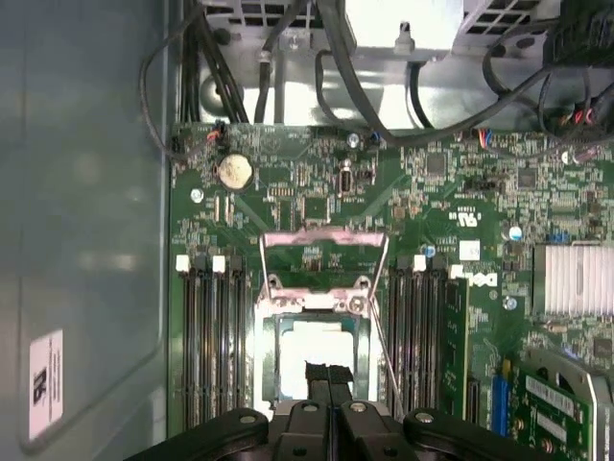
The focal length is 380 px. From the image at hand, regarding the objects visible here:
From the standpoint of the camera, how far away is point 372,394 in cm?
23.7

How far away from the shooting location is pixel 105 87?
0.16 metres

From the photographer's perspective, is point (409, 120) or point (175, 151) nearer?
point (175, 151)

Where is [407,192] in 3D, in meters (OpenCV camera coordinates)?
(0.064, -0.027, 0.238)

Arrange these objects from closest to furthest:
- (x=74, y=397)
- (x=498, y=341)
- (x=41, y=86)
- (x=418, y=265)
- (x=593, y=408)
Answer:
(x=41, y=86)
(x=74, y=397)
(x=593, y=408)
(x=418, y=265)
(x=498, y=341)

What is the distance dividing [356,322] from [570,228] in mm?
150

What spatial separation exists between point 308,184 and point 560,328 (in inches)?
7.25

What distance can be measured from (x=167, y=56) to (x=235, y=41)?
0.163 ft

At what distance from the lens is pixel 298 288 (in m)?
0.23

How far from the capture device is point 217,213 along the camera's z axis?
0.23 meters

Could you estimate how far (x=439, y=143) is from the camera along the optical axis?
0.783ft

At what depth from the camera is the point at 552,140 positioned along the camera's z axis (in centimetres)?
24.0

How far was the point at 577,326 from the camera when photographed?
0.793 feet

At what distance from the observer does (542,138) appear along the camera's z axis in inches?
9.45

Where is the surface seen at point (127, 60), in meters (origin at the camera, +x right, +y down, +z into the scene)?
(-0.085, -0.083, 0.178)

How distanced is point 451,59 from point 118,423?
28.7 centimetres

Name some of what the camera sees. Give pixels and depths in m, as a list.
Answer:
- case wall [86, 192]: 0.147 m
- white sticker [45, 383]: 0.123 m
- cpu [307, 347]: 0.229 m
